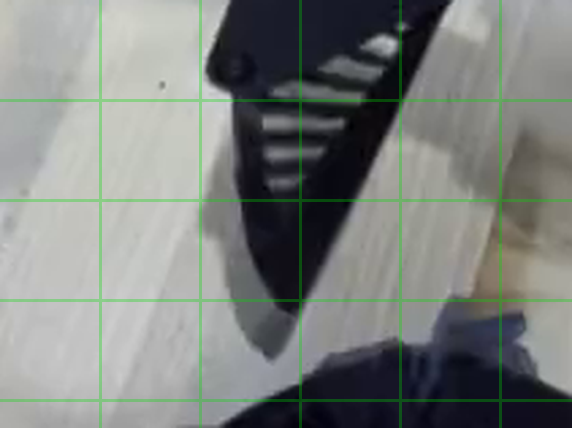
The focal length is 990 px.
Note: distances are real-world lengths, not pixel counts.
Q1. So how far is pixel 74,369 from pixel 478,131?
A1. 0.149m

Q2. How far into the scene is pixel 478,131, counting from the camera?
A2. 0.330m

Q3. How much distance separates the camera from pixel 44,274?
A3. 0.302m

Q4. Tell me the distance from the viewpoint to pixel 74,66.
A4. 0.320m

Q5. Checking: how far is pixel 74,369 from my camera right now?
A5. 0.296m

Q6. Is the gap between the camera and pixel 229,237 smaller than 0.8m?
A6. yes

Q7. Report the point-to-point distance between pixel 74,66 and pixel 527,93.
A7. 0.147m

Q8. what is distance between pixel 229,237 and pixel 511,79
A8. 0.110m

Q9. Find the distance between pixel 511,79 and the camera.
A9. 0.336m

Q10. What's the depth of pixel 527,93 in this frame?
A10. 0.335m

